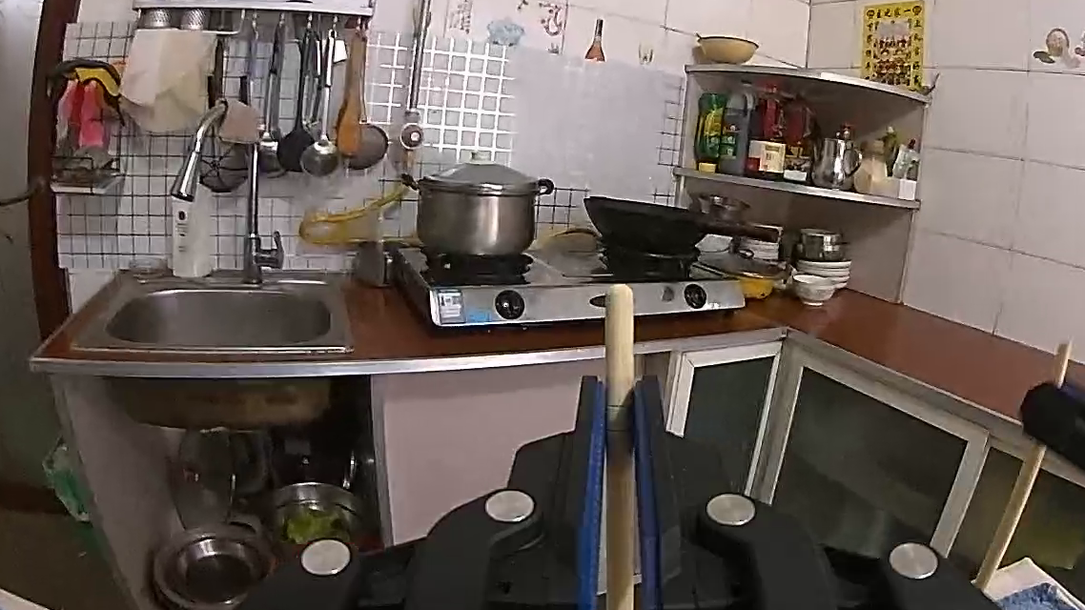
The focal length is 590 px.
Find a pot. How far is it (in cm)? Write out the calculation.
Position in the image: (477, 208)
Opposite edges: (478, 163), (478, 255)
Span in pixels = 255 - 163 = 92 px
True span ≈ 18.4 cm
Distance from the camera = focal length * true span / span in pixels = 590 * 18.4 / 92 = 118.0 cm
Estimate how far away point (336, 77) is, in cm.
122.2
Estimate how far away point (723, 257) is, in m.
1.661
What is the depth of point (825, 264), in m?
1.738
